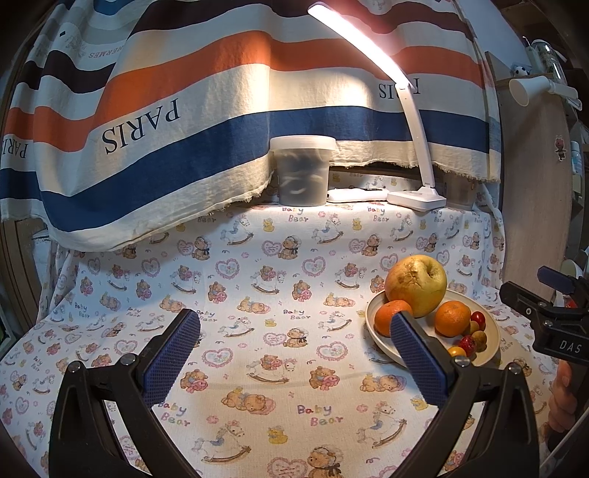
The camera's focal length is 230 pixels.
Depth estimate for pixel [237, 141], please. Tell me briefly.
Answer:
The z-distance from the camera to pixel [237, 141] is 0.260 meters.
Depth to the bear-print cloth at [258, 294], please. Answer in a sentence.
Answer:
The bear-print cloth at [258, 294] lies at roughly 0.341 meters from the camera.
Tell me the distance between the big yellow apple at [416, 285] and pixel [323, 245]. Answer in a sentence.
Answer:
From the big yellow apple at [416, 285] to pixel [323, 245] it is 0.149 meters.
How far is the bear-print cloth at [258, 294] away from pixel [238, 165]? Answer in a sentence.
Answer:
A string stretched from the bear-print cloth at [258, 294] to pixel [238, 165] would measure 0.193 meters.
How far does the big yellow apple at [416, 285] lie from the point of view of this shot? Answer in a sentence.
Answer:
The distance between the camera and the big yellow apple at [416, 285] comes out to 0.252 meters.
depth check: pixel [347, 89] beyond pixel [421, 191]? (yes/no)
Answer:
No.
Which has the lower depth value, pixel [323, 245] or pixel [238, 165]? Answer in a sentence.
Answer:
Between pixel [238, 165] and pixel [323, 245], the nearer to the camera turns out to be pixel [238, 165].
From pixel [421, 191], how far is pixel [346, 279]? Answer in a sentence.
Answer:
The segment joining pixel [421, 191] and pixel [346, 279] has a length of 0.254 meters.
